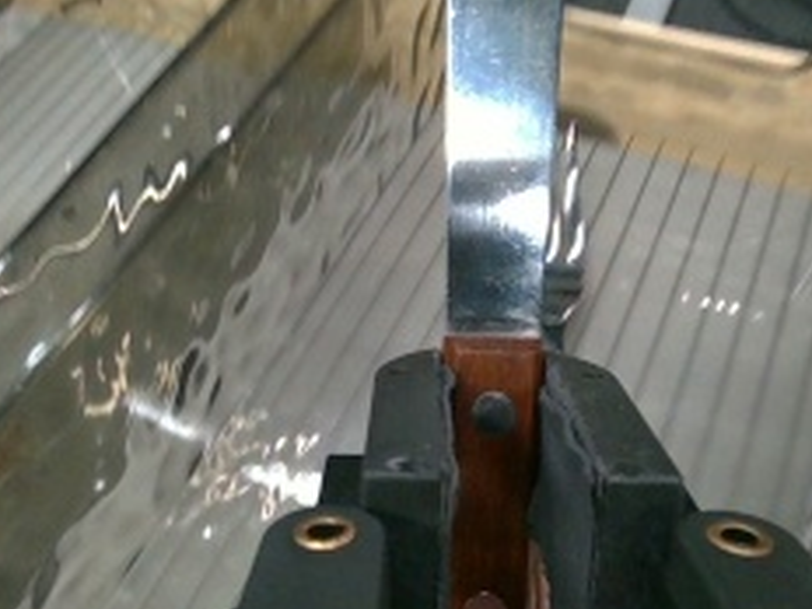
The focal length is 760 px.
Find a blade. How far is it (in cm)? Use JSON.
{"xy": [488, 194], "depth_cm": 8.7}
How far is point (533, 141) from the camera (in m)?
0.085
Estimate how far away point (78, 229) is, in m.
0.163
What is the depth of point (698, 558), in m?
0.065
